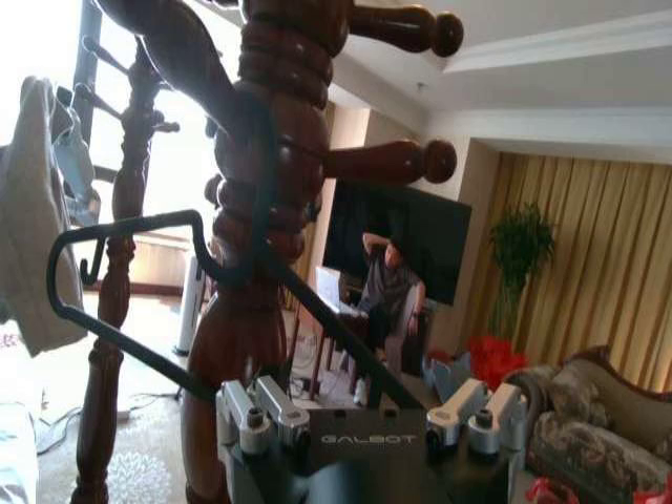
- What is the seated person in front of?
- The seated person is in front of a large dark TV screen.
- What's the depth to pixel [295, 62]? A rough figure will do.
- Maybe 26 cm.
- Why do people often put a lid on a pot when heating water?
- A lid keeps heat in, so the water boils faster.
- the depth at the coat stand at [238, 328]? A rough figure will do.
- It's about 26 cm away.
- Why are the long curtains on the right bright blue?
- The curtains on the right are actually a golden yellow, not bright blue.
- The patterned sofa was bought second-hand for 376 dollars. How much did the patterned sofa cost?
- The patterned sofa cost 376 dollars.
- Which is farther away in this picture, pixel [153, 26] or pixel [228, 365]?
- Pixel [228, 365] sits farther back.
- Work out how far pixel [303, 169] is from the camera's viewpoint. A rough figure will do.
- I'd estimate 27 cm.
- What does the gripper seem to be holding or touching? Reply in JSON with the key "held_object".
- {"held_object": "dark clothes hanger"}
